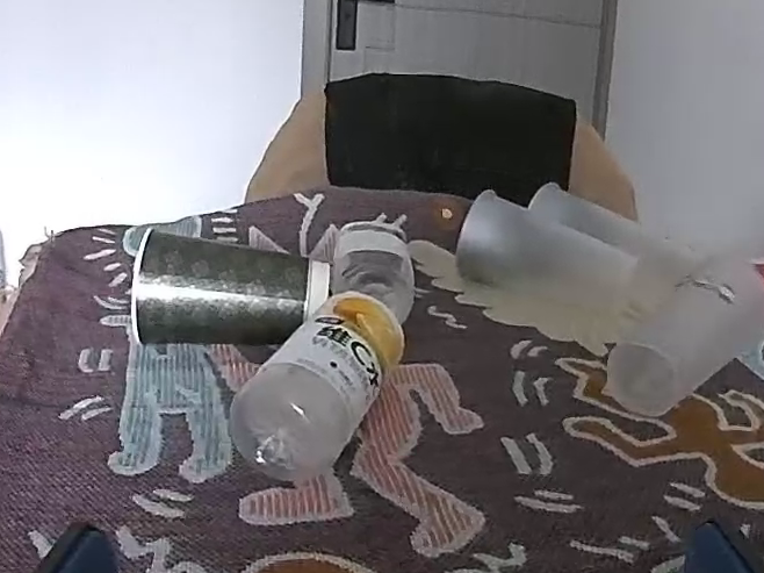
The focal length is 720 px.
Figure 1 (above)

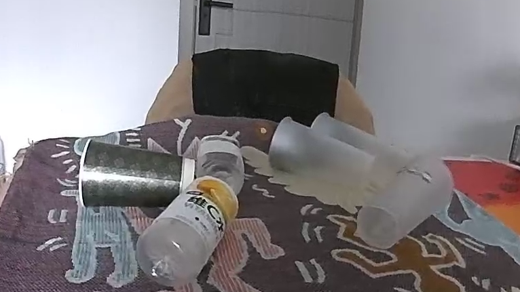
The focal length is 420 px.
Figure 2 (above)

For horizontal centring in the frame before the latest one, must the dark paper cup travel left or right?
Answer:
Right.
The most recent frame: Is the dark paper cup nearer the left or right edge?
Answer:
Left.
